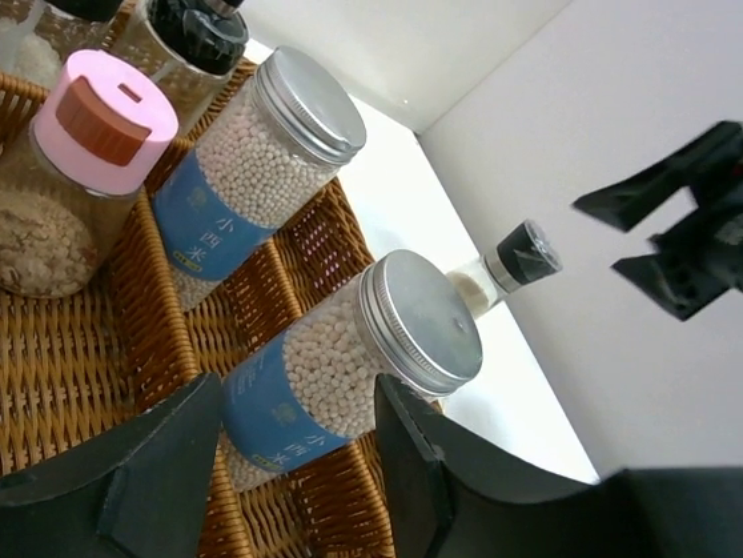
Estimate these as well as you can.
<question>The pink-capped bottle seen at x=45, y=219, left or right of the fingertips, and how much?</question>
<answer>It comes to 11.0 centimetres left.</answer>
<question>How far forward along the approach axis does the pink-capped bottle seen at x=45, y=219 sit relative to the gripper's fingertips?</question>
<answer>9.4 centimetres more.</answer>
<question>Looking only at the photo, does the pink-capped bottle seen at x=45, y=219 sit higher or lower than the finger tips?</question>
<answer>The pink-capped bottle seen at x=45, y=219 is higher in the photo.</answer>
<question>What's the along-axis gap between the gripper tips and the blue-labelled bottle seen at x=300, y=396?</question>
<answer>3.2 centimetres in the pointing direction.</answer>
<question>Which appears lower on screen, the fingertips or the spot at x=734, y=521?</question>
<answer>The spot at x=734, y=521 is lower in the picture.</answer>
